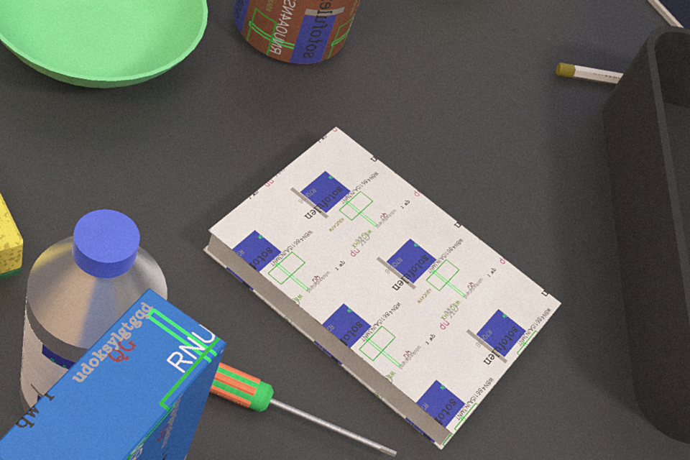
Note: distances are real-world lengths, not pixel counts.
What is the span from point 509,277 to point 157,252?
9.05 inches

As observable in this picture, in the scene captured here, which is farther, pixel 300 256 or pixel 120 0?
pixel 120 0

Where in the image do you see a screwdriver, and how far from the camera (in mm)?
[261,397], 643 mm

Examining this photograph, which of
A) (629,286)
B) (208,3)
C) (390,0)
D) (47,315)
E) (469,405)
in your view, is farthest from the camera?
(390,0)

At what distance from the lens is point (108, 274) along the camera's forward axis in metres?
0.515

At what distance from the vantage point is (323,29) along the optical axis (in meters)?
0.799

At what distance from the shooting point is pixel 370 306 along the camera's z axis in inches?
27.28

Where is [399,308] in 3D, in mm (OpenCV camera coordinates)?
(34, 49, 698)

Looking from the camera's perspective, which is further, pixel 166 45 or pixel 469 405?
pixel 166 45

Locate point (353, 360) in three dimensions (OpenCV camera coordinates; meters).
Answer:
(0.005, 0.080, 0.680)

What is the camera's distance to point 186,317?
0.457 m

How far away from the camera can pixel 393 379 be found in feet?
2.186

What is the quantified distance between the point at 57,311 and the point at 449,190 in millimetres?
349

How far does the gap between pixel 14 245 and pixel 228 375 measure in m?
0.144

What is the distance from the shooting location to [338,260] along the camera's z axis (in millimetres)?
707

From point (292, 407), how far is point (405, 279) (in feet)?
0.383

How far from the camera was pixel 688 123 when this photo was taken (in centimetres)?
90.4

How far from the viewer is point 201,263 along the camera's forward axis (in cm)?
70.6
